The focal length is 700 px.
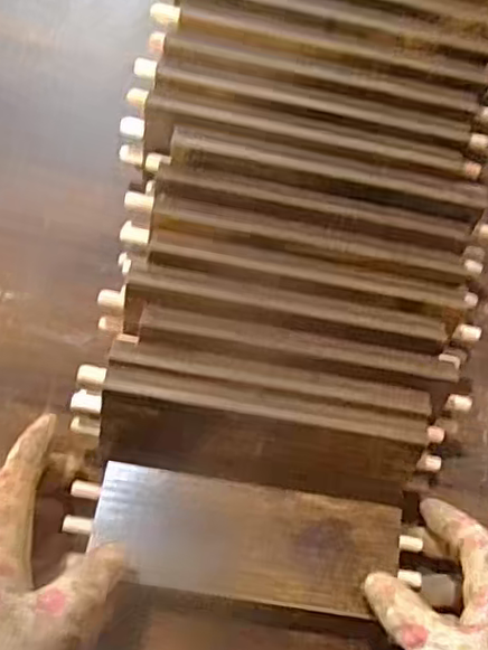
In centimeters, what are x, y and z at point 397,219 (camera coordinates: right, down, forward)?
(8.7, -5.8, 38.9)

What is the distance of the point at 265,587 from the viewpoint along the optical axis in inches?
15.77

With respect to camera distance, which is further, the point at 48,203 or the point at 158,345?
the point at 48,203

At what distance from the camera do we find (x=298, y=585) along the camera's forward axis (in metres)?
0.402

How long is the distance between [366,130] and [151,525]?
10.11 inches

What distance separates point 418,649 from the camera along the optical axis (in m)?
0.339

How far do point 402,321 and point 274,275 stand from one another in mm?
75

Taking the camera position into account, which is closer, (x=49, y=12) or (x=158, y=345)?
(x=158, y=345)

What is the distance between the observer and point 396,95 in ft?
1.311

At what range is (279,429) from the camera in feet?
1.235

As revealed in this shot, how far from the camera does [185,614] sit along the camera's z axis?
393 mm

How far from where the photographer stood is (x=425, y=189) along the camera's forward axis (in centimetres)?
39.3

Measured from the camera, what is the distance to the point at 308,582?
1.319 feet

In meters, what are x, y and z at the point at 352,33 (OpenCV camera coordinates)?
(0.061, -0.163, 0.396)

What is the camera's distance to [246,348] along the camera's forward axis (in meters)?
0.379

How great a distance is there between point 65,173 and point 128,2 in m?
0.113

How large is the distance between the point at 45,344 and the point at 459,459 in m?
0.264

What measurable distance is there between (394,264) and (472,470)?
14.6cm

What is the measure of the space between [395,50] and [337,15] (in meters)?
0.038

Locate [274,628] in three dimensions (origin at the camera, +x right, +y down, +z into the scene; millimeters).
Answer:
(18, 176, 398)
